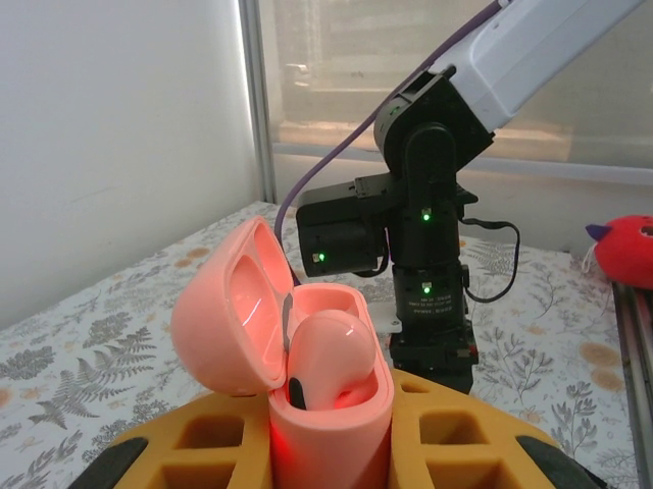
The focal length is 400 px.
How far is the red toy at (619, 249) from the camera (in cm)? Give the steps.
True span ≈ 8.7 cm
Edges: (619, 218), (619, 281)
Span in pixels = 281 − 218 = 63 px
Depth = focal length × true span ÷ span in pixels = 400 × 8.7 ÷ 63 = 55.2 cm
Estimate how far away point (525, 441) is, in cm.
6.1
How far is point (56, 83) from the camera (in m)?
0.568
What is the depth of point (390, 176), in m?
0.313
